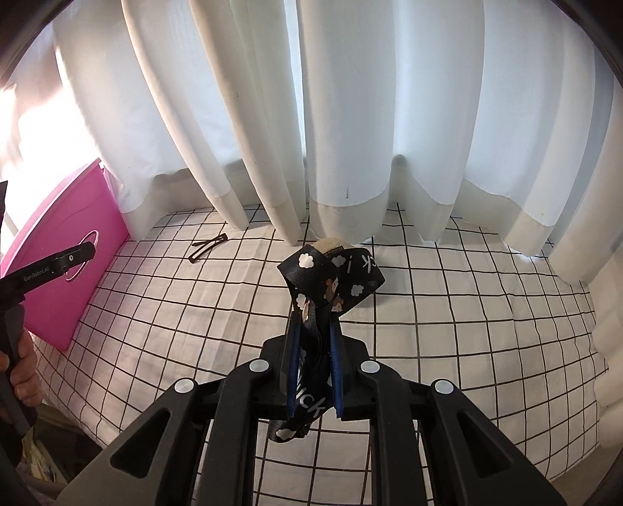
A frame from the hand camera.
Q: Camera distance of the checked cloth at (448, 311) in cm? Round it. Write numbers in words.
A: Twenty-four centimetres
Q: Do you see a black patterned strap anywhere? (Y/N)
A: Y
